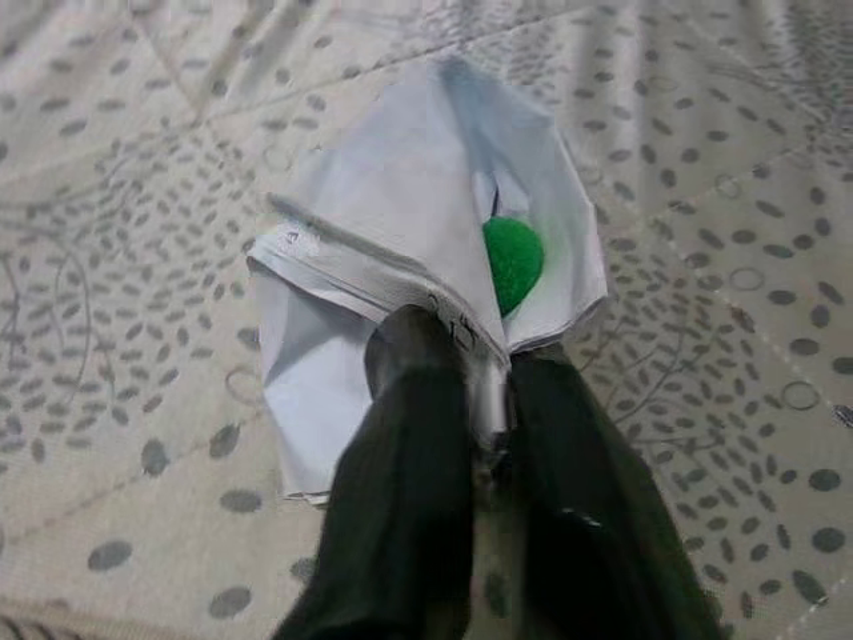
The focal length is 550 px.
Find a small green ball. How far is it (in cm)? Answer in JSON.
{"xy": [513, 246], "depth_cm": 9.8}
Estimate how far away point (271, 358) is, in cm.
13.5
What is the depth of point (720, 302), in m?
0.16
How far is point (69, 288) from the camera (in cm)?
14.3
